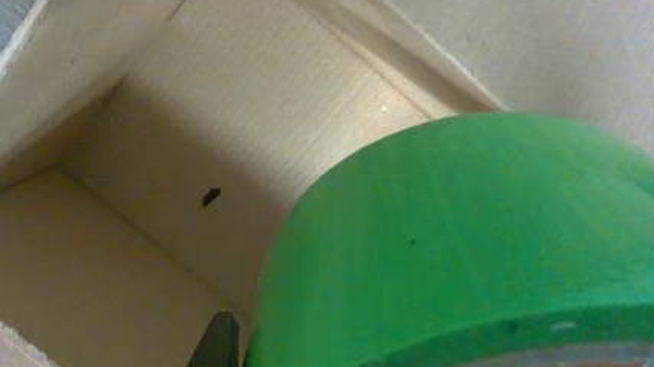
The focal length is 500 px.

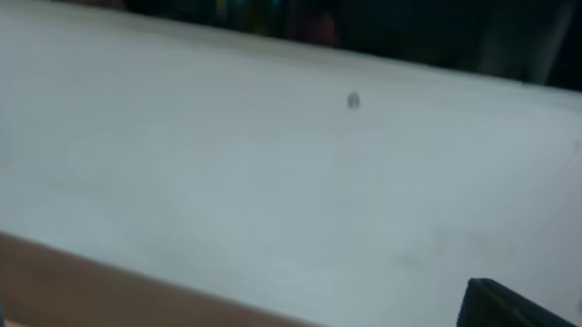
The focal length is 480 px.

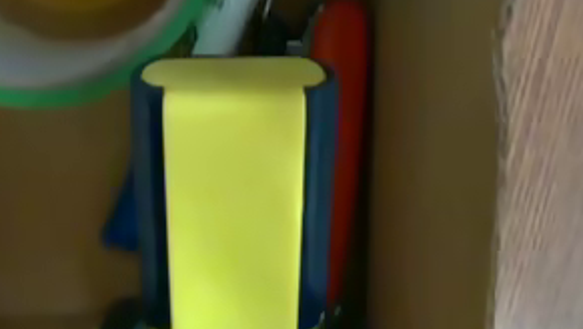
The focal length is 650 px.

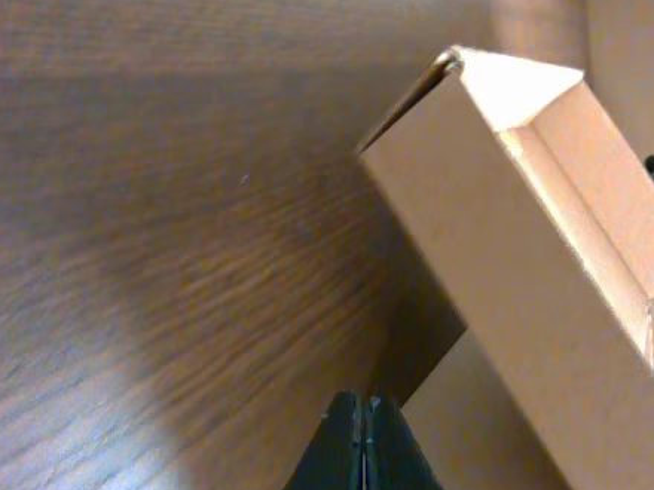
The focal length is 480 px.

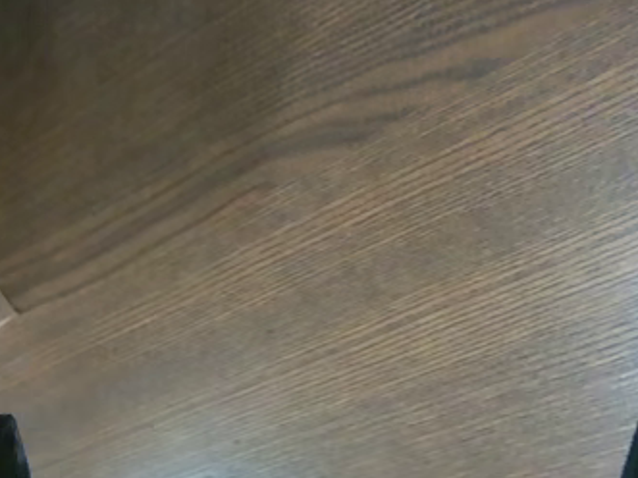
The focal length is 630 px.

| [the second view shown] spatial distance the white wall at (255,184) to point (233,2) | 0.26 m |
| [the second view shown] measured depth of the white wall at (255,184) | 0.69 m |
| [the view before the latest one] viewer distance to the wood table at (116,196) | 0.12 m |
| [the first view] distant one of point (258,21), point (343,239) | point (258,21) |
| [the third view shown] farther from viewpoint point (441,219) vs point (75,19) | point (75,19) |
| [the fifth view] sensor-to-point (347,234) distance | 0.25 m |
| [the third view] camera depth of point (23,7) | 0.17 m |
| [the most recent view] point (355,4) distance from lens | 0.23 m |
